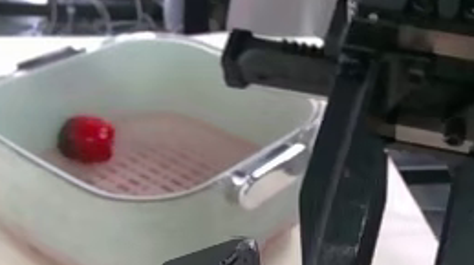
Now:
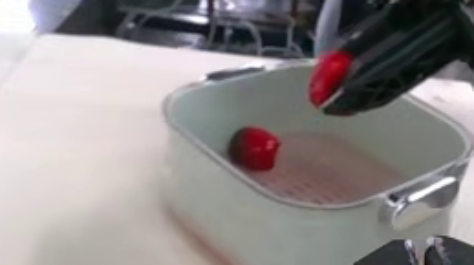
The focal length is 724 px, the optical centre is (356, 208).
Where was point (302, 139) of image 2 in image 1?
[143, 121]
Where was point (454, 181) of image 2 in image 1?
[304, 148]
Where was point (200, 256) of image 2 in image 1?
out of view
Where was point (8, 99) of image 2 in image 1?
out of view
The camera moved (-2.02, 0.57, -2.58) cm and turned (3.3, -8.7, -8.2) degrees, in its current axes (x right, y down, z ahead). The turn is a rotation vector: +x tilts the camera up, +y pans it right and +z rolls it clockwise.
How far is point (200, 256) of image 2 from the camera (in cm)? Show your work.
In image 1: out of view, so can't triangulate
Depth by eye ~ 40.9 cm
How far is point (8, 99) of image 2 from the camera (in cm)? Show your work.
In image 1: out of view, so can't triangulate
Depth by eye ~ 53.3 cm
